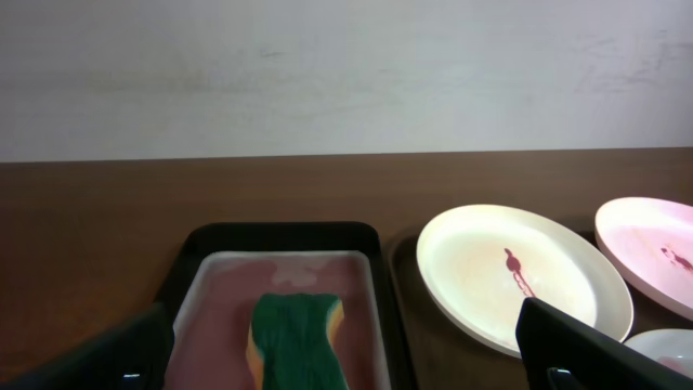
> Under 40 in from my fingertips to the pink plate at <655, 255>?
yes
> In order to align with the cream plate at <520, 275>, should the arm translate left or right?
right
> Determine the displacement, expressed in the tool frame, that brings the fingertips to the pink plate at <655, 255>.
right: 33.2 cm, down: 15.0 cm and forward: 23.8 cm
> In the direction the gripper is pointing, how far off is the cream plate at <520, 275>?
~20.7 cm
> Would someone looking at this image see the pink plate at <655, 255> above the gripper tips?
yes
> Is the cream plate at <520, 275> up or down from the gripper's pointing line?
down
